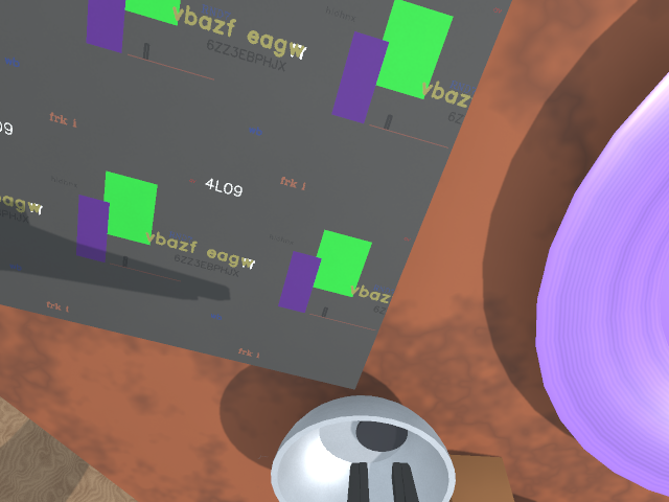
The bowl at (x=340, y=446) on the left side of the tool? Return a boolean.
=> True
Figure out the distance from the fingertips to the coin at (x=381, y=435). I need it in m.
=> Around 0.127 m.
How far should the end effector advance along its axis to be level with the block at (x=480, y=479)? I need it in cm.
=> Around 8.4 cm.
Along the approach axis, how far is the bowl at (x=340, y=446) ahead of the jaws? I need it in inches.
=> Around 3.8 in.
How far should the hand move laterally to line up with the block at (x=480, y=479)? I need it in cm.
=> Right 6.0 cm.
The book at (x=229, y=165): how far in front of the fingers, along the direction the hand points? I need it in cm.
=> Around 6.3 cm.
